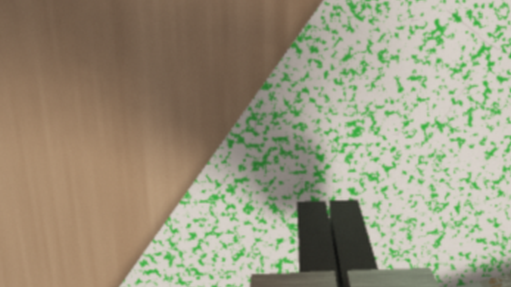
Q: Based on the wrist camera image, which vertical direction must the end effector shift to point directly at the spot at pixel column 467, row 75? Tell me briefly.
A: Up, as the camera sees it.
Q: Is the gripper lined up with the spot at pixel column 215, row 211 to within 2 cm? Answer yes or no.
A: no
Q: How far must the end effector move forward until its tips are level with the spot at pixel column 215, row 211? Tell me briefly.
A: The spot at pixel column 215, row 211: 1.7 cm.
